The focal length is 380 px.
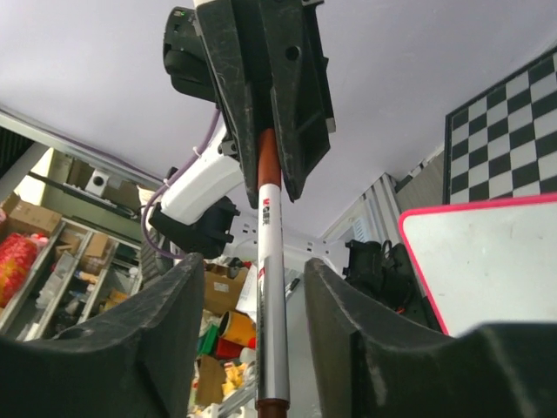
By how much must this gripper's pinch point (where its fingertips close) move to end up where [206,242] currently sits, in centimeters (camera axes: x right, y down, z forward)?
(-9.4, 2.8, 39.0)

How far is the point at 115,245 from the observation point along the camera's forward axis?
3370mm

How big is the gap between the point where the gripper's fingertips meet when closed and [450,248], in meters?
0.280

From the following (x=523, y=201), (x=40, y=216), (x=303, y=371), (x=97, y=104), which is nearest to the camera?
(x=523, y=201)

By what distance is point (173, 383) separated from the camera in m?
0.095

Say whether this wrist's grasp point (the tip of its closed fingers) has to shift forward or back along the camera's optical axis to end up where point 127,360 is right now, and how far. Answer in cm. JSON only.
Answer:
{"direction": "back", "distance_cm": 8.6}

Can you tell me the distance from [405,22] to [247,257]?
48.8 centimetres

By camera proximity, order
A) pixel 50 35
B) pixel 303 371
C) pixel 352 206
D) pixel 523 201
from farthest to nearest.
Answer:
pixel 352 206
pixel 303 371
pixel 50 35
pixel 523 201

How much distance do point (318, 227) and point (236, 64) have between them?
2.684 ft

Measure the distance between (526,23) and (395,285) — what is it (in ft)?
1.652

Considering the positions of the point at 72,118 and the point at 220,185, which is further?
the point at 72,118

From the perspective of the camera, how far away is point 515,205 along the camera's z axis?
0.959 feet

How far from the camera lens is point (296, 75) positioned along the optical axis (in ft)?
0.651

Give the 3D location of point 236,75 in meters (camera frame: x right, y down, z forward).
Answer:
(-0.023, -0.073, 0.205)

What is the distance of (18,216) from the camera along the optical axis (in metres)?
3.113

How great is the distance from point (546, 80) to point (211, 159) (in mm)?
518

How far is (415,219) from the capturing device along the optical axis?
388 mm

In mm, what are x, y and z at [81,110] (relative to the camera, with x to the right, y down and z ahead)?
(-404, -203, 752)

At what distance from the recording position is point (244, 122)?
0.197 m

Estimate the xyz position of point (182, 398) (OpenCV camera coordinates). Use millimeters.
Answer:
(-27, 54, 105)

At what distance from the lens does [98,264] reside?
3.251m

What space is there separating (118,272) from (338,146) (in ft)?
10.119

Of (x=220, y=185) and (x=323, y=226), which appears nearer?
(x=220, y=185)

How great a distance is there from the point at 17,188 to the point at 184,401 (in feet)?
12.723

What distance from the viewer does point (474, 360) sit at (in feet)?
0.127

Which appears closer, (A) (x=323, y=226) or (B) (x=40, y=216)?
(A) (x=323, y=226)

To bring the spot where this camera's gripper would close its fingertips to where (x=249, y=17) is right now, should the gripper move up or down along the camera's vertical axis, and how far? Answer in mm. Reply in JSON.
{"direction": "up", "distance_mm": 130}
